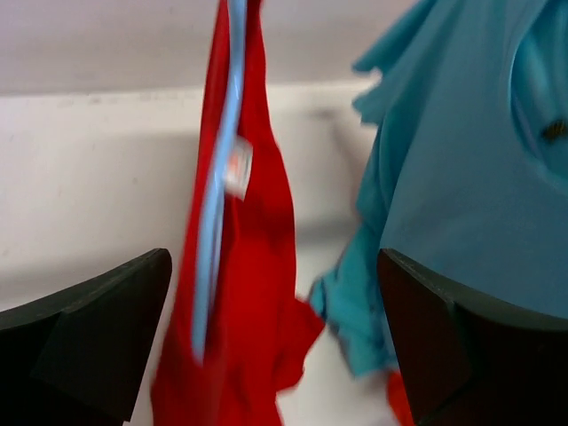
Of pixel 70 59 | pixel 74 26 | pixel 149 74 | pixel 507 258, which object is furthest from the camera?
pixel 149 74

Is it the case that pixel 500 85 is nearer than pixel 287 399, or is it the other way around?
pixel 500 85

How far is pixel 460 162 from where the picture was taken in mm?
343

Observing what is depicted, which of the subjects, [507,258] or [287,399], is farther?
[287,399]

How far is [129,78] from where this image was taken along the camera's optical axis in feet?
1.740

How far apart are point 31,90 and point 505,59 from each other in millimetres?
605

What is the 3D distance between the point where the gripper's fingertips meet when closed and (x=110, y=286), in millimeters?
67

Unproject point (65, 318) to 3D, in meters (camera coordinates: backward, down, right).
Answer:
(-0.079, 0.023, -0.051)

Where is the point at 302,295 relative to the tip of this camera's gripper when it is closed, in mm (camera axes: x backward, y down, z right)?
(-346, 94, 28)

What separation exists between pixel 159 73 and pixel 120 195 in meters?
0.202

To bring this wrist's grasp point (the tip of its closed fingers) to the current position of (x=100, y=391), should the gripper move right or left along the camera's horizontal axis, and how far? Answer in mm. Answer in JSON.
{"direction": "left", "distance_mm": 45}

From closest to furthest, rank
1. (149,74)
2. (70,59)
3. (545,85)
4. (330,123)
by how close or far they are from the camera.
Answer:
1. (545,85)
2. (70,59)
3. (149,74)
4. (330,123)

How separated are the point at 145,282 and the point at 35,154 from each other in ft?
1.588

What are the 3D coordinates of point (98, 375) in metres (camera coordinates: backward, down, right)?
(-0.093, 0.043, -0.051)

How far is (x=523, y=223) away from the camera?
0.275 metres

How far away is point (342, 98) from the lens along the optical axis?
2.123 ft

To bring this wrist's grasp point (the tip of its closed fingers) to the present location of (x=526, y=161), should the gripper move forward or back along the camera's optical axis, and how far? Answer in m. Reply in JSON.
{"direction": "forward", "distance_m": 0.120}

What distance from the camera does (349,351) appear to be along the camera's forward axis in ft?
1.510

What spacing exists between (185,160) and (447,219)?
1.240ft

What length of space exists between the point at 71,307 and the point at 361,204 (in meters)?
0.489

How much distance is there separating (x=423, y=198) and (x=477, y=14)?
0.610 ft

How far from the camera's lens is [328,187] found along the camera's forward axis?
1.869ft

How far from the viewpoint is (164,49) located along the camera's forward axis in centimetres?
49.5

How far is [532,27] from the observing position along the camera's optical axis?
26.7cm

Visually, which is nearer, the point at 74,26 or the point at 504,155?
the point at 504,155

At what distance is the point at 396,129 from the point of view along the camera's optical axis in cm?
46.4

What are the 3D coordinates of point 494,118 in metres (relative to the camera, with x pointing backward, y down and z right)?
(-0.298, -0.086, 0.181)
